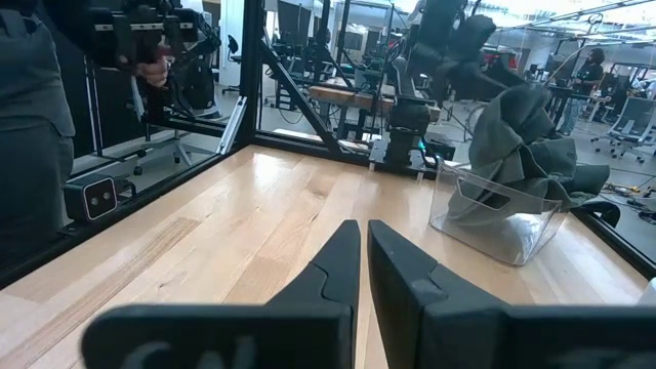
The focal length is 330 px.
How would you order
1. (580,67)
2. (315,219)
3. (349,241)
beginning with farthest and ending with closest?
(580,67) > (315,219) > (349,241)

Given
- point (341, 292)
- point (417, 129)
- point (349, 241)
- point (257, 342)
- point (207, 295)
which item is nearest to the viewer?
point (257, 342)

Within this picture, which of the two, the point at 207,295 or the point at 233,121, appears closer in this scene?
the point at 207,295

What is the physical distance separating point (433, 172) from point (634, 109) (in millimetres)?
4832

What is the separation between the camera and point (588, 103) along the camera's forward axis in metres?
4.059

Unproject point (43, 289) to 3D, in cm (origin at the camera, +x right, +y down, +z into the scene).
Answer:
(-27.0, 9.8, 31.3)

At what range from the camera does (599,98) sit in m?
4.037

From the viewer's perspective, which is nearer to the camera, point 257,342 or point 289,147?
point 257,342

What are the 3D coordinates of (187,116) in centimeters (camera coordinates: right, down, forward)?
(-42.0, -20.8, 99.1)

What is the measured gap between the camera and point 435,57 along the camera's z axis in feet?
1.897

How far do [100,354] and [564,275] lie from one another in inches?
23.34

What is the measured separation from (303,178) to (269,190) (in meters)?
0.104

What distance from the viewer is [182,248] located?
0.406 metres

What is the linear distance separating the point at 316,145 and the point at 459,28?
0.449 m

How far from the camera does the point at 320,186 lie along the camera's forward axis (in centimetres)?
67.1

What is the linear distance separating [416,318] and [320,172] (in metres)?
0.684

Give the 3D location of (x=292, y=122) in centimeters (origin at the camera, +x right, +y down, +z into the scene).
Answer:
(-10.4, -18.9, 99.3)

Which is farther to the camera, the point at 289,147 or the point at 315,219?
the point at 289,147

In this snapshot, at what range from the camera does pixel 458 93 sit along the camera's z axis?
0.529 m

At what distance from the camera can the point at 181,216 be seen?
0.473 meters

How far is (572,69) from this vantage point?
13.083 ft

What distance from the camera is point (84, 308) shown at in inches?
11.79

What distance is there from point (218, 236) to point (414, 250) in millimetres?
401
